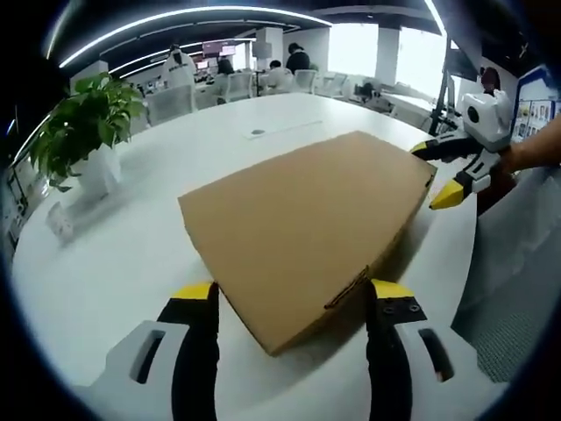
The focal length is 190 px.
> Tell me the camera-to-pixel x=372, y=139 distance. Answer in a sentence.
The depth of pixel x=372, y=139 is 26.1 cm.
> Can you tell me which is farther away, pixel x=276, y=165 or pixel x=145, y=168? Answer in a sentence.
Of pixel x=276, y=165 and pixel x=145, y=168, the more distant from the viewpoint is pixel x=145, y=168.
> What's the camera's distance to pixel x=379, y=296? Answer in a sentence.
Pixel x=379, y=296 sits 8.3 cm from the camera.
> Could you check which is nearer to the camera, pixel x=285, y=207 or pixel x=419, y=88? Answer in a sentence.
The nearer to the camera, of pixel x=285, y=207 and pixel x=419, y=88, is pixel x=285, y=207.
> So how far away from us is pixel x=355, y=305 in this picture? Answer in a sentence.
Pixel x=355, y=305 sits 16.9 cm from the camera.
